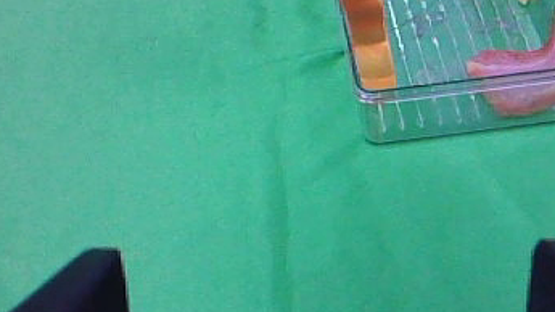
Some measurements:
The green cloth located at (86, 53), relative to the gripper: left side or right side?
left
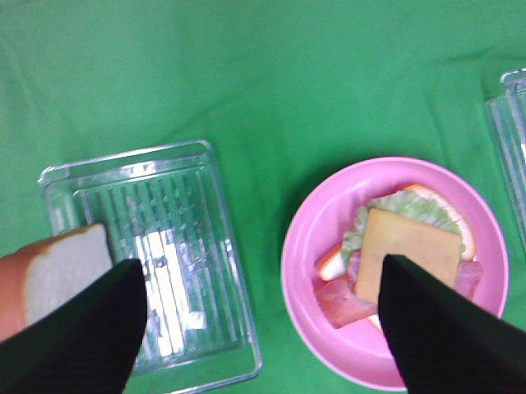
The cheese located at (431, 246), relative to the gripper: left side or right side?
right
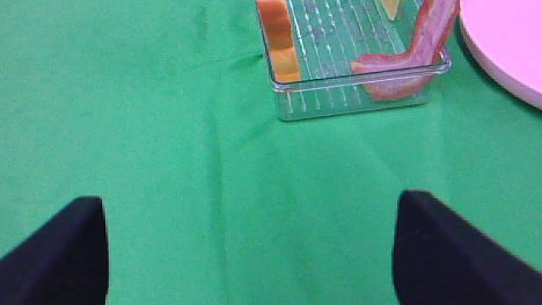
The green cloth located at (77, 56), relative to the gripper: left side or right side?
left
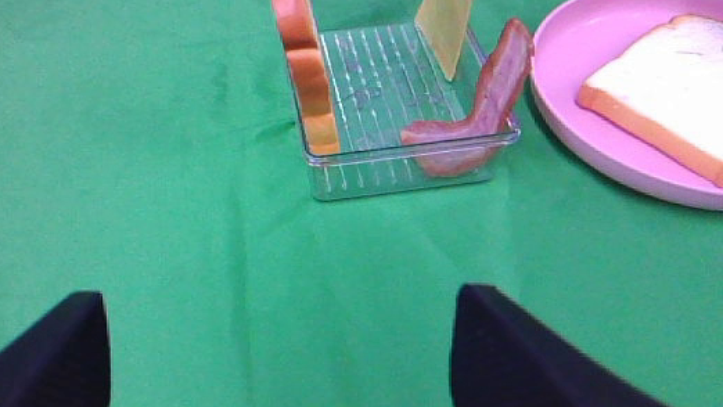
The bread slice located at (659, 90), relative to the gripper: left side or right side?
right
